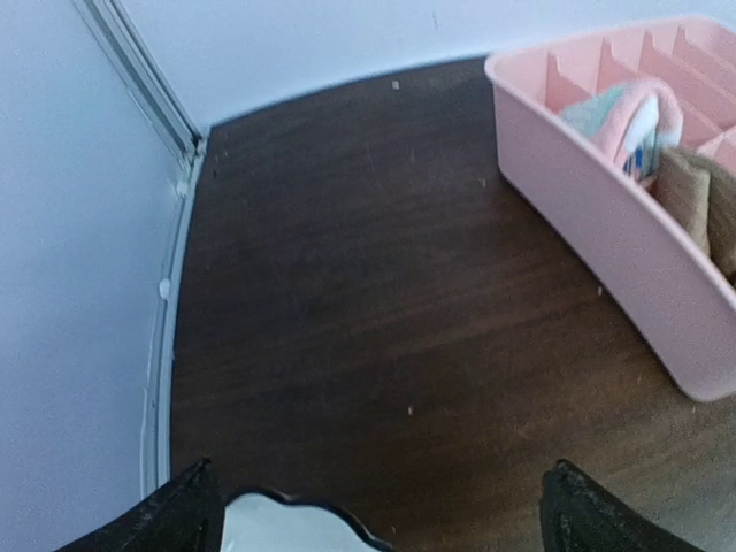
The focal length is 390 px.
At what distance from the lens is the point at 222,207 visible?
0.984 feet

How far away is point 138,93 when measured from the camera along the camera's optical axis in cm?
32.1

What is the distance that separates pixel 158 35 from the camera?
0.296m

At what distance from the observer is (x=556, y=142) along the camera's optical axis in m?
0.173

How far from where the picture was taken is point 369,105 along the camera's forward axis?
33.2cm

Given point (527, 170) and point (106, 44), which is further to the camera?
point (106, 44)

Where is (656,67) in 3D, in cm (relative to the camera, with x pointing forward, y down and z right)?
(23.0, -18.4, 23.2)

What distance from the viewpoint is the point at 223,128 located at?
36.6 cm

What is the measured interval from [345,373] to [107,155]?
284mm

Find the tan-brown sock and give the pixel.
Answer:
(696, 196)

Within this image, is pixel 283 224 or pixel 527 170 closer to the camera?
pixel 527 170

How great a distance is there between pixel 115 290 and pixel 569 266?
1.097ft

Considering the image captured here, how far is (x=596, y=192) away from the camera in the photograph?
164mm

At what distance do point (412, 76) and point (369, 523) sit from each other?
375 mm

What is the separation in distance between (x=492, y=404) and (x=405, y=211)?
0.140m

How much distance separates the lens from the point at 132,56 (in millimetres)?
291

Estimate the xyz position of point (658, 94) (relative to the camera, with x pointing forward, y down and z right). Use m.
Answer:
(0.135, -0.092, 0.133)

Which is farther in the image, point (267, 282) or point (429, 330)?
point (267, 282)
